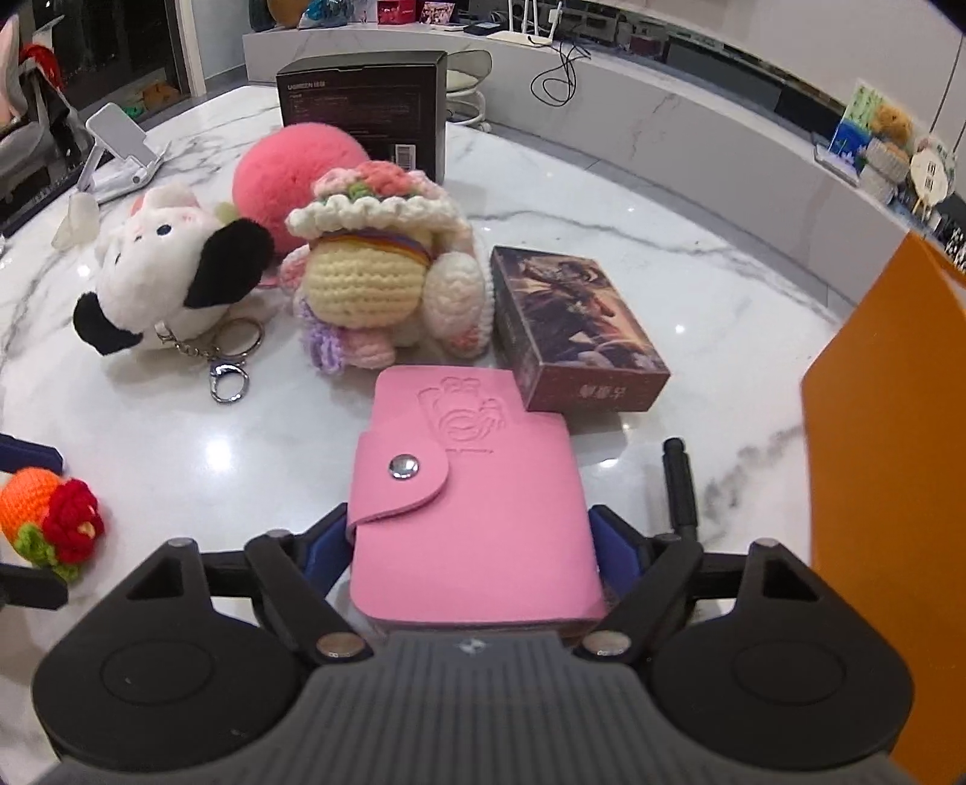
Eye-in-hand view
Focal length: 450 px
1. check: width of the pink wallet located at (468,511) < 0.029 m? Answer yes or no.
No.
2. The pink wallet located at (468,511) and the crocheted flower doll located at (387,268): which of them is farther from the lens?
The crocheted flower doll.
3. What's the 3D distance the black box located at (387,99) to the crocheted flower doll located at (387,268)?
0.148 m.
